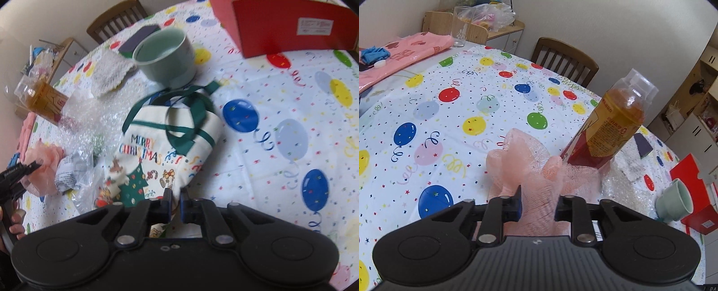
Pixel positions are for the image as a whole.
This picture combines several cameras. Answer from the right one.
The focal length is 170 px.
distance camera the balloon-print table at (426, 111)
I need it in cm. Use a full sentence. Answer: The range from the camera to the balloon-print table at (426, 111) is 23.6 cm.
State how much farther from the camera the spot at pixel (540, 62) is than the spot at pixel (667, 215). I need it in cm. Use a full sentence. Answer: The front-to-back separation from the spot at pixel (667, 215) back to the spot at pixel (540, 62) is 82.3 cm.
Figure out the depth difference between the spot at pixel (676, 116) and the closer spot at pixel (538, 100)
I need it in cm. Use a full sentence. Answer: The depth of the spot at pixel (676, 116) minus the depth of the spot at pixel (538, 100) comes out to 173.8 cm.
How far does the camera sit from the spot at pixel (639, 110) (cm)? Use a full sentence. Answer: The camera sees the spot at pixel (639, 110) at a depth of 16.9 cm.
